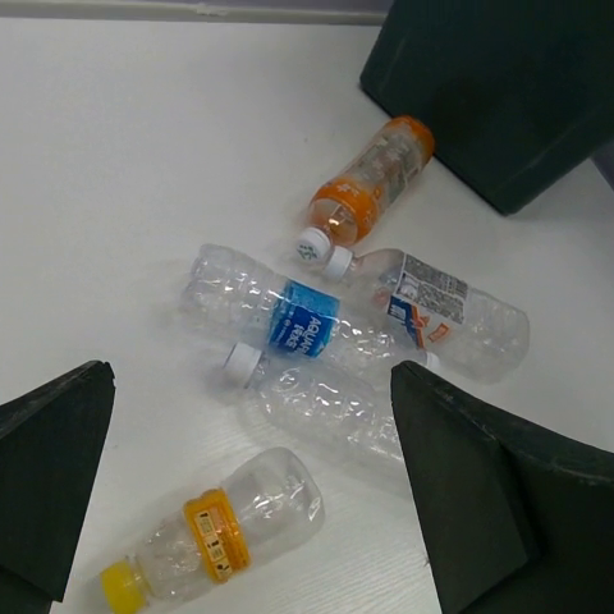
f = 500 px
Which way do you tap the white-labelled bottle near (477,333), left or right in this view, to close the gap between it and the labelled bottle near (264,511)? Answer: left
Would light from a torch held at the labelled bottle near (264,511) have to travel right or left across the picture to reach the white-labelled bottle near (477,333)? Answer: right
Sweeping your gaze down the frame from its upper edge, which would you notice first, the labelled bottle near (264,511) or the white-labelled bottle near (477,333)? Answer: the white-labelled bottle
